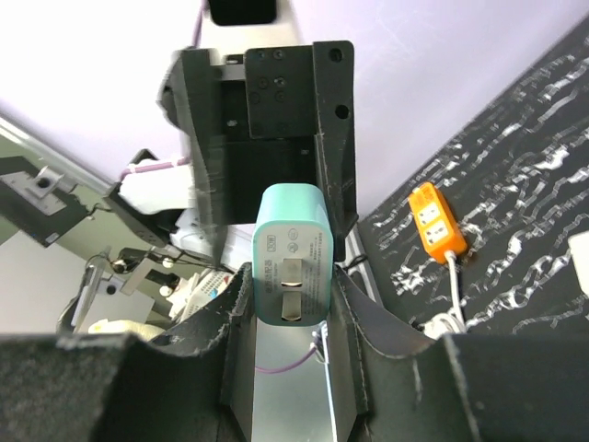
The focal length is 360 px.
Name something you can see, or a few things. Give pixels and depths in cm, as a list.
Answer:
- pale teal cube (293, 252): 11.8 cm

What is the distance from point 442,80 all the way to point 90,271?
839 millimetres

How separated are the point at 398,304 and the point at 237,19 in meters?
0.472

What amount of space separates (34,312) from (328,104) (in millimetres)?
2591

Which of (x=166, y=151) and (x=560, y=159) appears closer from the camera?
(x=560, y=159)

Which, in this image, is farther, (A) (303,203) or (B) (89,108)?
(B) (89,108)

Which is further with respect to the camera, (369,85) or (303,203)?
(369,85)

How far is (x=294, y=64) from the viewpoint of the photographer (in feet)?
0.658

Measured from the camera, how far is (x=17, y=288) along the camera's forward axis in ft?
7.025

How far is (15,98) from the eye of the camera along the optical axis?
717 millimetres

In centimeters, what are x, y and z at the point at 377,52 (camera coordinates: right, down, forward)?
(15.3, -33.3, 69.0)

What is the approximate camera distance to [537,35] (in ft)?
2.228

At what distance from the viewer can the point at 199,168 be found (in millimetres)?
170

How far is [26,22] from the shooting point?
0.649 meters

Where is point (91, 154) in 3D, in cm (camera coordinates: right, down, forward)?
(-45.1, -15.4, 78.0)

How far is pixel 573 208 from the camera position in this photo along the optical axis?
42.5 cm

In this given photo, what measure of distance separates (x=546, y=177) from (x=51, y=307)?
8.586 ft

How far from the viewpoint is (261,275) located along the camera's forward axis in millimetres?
121
